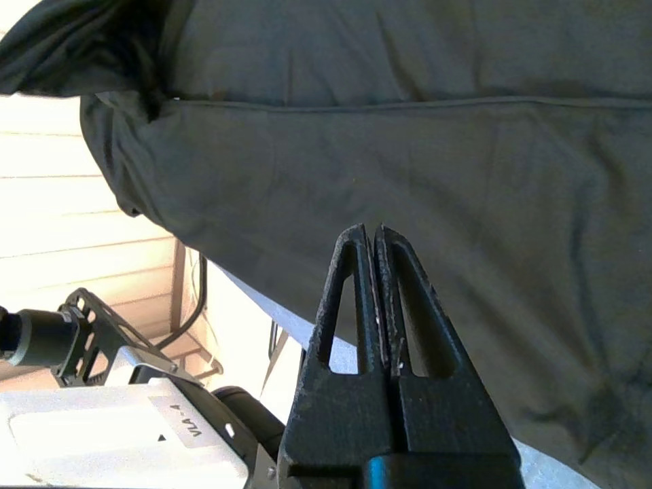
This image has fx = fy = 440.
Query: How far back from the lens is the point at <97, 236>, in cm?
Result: Close to 132.1 cm.
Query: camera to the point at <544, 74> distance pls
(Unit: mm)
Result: 194 mm from the camera.
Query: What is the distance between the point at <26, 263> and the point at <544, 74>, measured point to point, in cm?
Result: 138.0 cm
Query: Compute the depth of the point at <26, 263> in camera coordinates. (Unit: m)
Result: Somewhere near 1.223 m.
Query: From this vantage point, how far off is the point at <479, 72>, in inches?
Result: Roughly 8.4 in.
